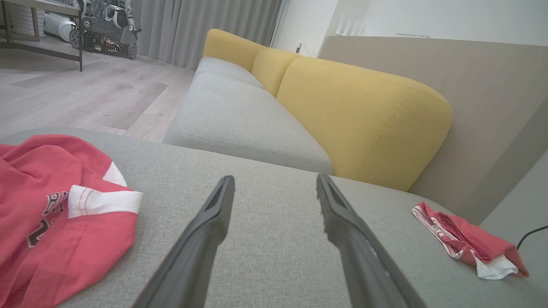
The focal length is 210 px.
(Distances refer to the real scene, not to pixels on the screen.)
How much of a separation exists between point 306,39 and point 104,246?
2.30 metres

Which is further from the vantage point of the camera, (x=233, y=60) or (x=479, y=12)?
(x=233, y=60)

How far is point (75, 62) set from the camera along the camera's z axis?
1788 mm

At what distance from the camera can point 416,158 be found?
73.1cm

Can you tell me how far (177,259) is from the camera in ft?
0.20

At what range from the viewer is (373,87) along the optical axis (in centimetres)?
72.7

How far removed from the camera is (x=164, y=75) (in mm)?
2395

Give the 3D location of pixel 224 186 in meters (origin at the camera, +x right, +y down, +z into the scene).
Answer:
(-0.023, 0.011, 0.094)

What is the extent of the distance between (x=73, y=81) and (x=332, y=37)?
6.422ft

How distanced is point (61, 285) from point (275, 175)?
33.2 centimetres

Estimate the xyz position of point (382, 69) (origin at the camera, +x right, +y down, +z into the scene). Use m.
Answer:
(0.581, -0.505, 1.105)

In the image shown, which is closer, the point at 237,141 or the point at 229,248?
the point at 229,248

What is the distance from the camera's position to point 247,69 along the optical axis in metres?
2.62

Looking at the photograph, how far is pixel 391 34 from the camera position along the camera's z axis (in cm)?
139.8

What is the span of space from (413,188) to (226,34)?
2.65 metres

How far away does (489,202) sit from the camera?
0.72m

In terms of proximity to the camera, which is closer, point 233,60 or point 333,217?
point 333,217
